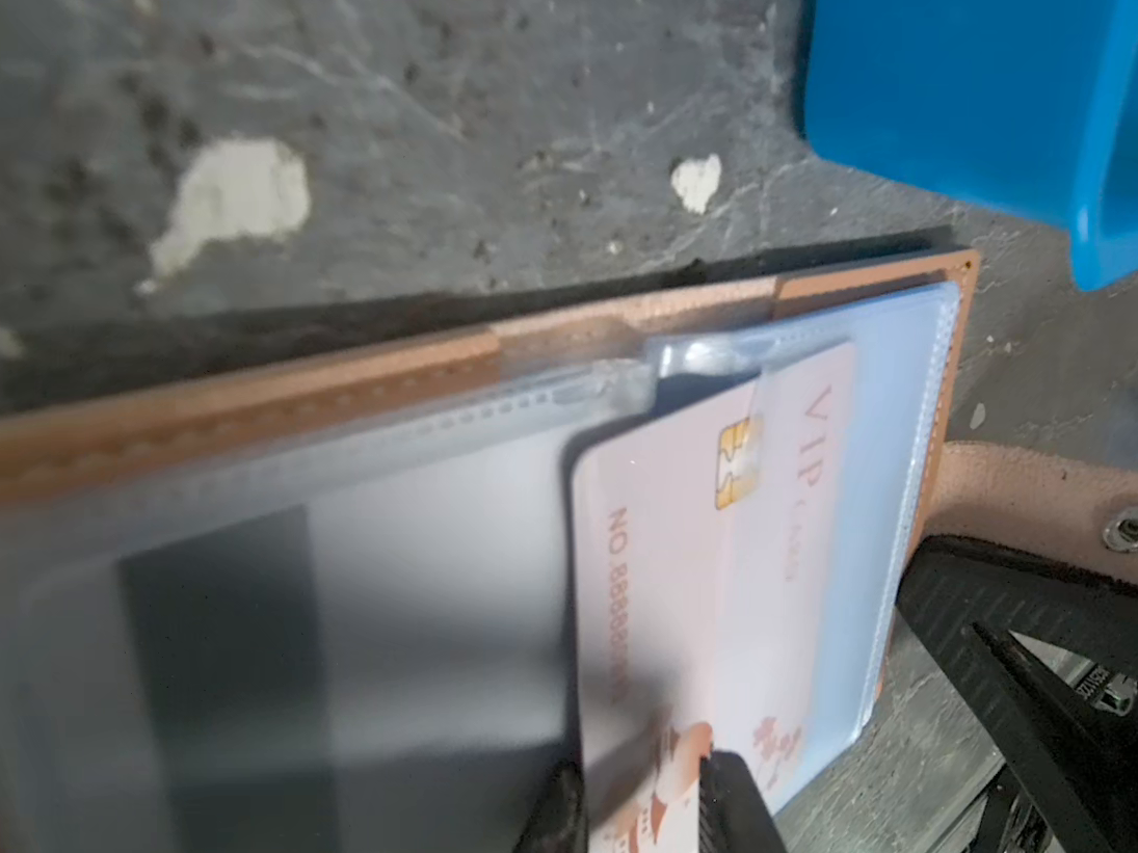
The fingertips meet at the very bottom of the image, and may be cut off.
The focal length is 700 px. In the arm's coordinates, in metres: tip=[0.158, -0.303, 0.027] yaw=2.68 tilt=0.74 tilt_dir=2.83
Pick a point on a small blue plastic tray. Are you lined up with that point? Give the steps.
Small blue plastic tray: at (1061, 97)
Going straight down, the gripper lands at: (610, 772)
Gap right in the picture ~ 0.025 m
Gap up in the picture ~ 0.084 m
Picture right, in the arm's axes = (cos(yaw), sin(yaw)) = (cos(2.68), sin(2.68)) = (-0.895, 0.445)
Picture up, in the arm's axes = (-sin(yaw), cos(yaw)) = (-0.445, -0.895)
Move = gap right * picture right + gap up * picture up = 0.025 * (-0.895, 0.445) + 0.084 * (-0.445, -0.895) = (-0.060, -0.064) m
Goal = tip + move = (0.158, -0.303) + (-0.060, -0.064) = (0.098, -0.367) m
Length of the move = sqrt((-0.060)**2 + (-0.064)**2) = 0.088 m
Lined up (within 0.02 m)? 0.088 >= 0.02, so no
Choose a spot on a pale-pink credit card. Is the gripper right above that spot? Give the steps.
Pale-pink credit card: at (700, 496)
Going straight down, the gripper lands at: (610, 772)
Gap right in the picture ~ 0.016 m
Gap up in the picture ~ 0.037 m
Picture right, in the arm's axes = (cos(yaw), sin(yaw)) = (cos(2.68), sin(2.68)) = (-0.895, 0.445)
Picture up, in the arm's axes = (-sin(yaw), cos(yaw)) = (-0.445, -0.895)
Move = gap right * picture right + gap up * picture up = 0.016 * (-0.895, 0.445) + 0.037 * (-0.445, -0.895) = (-0.031, -0.026) m
Goal = tip + move = (0.158, -0.303) + (-0.031, -0.026) = (0.127, -0.329) m
Length of the move = sqrt((-0.031)**2 + (-0.026)**2) = 0.040 m
Lined up (within 0.02 m)? 0.040 >= 0.02, so no
